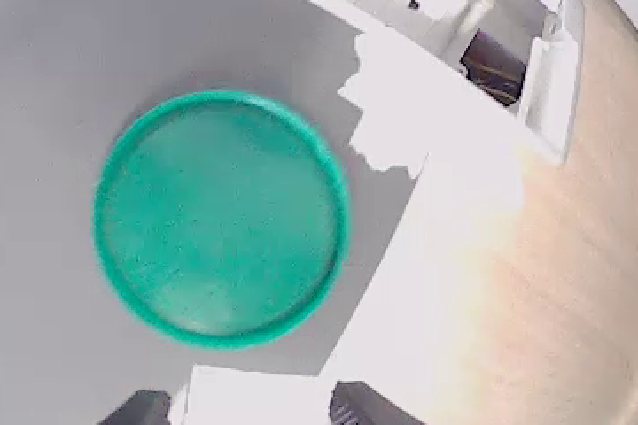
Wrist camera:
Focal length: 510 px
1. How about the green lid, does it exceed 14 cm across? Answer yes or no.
No.
